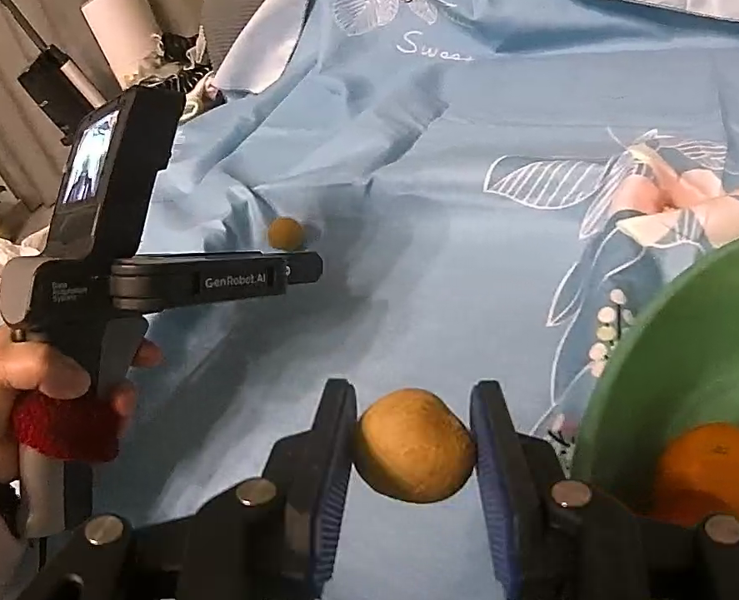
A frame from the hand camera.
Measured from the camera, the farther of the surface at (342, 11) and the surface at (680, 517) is the surface at (342, 11).
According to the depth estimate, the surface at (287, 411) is 26.9 centimeters from the camera.
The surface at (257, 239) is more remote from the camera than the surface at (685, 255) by 17.7 centimeters.
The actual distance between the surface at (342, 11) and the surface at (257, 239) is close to 33.3 centimeters.
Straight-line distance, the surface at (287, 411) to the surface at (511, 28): 43.7 centimeters.
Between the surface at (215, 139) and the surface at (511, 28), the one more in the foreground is the surface at (511, 28).
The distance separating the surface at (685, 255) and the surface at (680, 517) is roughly 12.8 centimeters.
